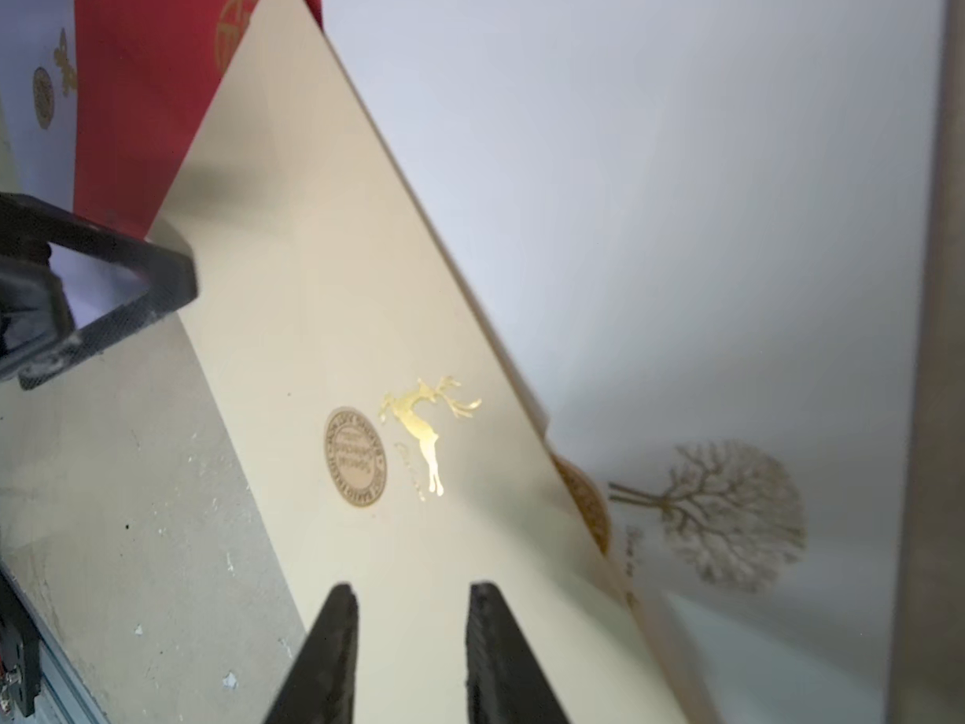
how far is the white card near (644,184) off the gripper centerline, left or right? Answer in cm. 4.0 centimetres to the right
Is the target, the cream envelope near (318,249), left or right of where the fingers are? Left
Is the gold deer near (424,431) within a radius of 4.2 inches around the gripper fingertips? Yes
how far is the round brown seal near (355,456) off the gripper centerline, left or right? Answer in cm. 1.6 centimetres to the left
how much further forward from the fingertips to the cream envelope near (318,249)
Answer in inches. About 2.9 inches
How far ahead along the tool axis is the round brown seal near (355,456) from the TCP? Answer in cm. About 5.2 centimetres
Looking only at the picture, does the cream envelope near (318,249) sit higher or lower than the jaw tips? Higher
